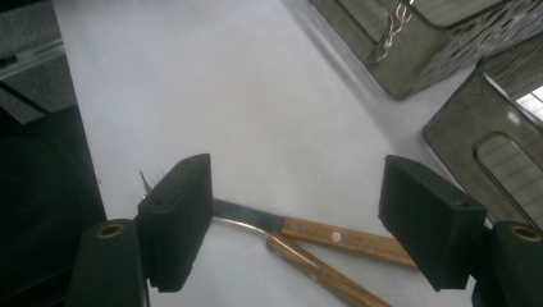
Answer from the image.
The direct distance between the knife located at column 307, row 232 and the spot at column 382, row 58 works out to fourteen centimetres.
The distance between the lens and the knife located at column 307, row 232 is eighteen centimetres.
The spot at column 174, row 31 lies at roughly twenty-eight centimetres from the camera.
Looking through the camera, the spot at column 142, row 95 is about twenty-five centimetres away.
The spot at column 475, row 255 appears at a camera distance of seven centimetres.
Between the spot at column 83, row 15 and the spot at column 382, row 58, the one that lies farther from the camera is the spot at column 83, row 15.
